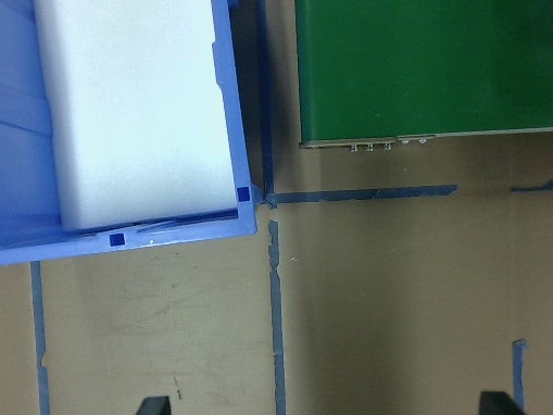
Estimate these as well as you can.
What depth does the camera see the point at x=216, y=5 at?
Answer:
Roughly 364 mm from the viewpoint.
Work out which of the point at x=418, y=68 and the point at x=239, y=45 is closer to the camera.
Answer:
Going with the point at x=418, y=68.
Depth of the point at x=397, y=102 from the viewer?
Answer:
That's 425 mm.
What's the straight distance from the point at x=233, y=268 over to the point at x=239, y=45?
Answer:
It comes to 221 mm.
